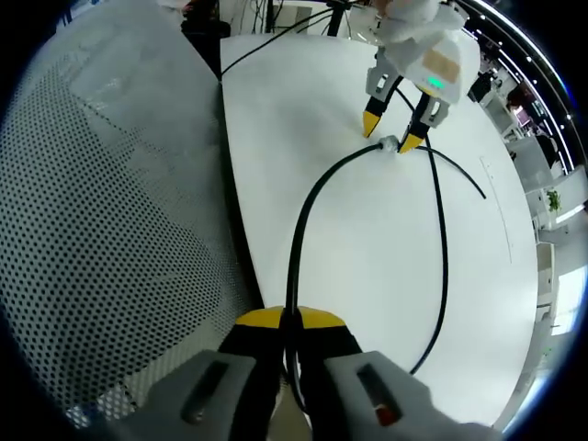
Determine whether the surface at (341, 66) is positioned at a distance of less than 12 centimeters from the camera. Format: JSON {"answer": false}
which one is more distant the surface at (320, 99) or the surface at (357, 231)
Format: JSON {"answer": "surface at (320, 99)"}
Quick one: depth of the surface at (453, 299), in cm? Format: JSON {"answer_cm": 19.0}
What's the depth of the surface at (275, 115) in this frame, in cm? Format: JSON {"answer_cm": 22.1}
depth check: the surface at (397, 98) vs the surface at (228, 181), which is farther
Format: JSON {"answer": "surface at (397, 98)"}
